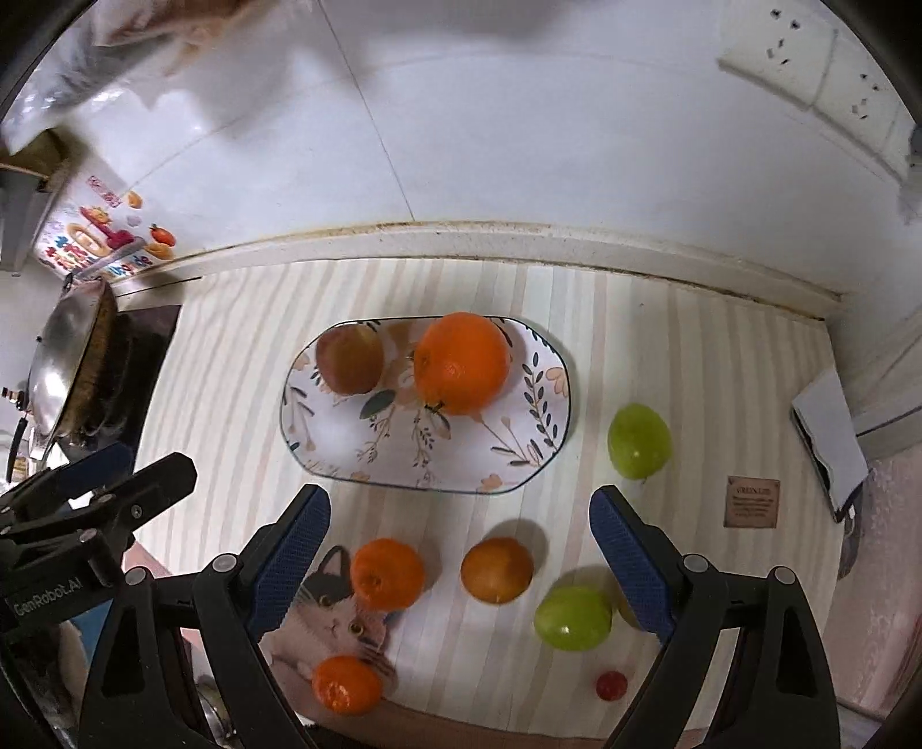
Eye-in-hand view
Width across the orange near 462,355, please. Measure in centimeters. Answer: 7.1 centimeters
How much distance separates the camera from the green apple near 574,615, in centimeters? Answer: 21.1 centimeters
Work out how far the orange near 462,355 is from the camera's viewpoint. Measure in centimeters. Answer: 25.8 centimeters
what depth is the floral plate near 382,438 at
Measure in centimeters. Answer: 32.2 centimeters
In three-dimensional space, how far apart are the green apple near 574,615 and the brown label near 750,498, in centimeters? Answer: 20.5 centimeters
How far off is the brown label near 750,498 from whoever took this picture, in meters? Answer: 0.243 meters
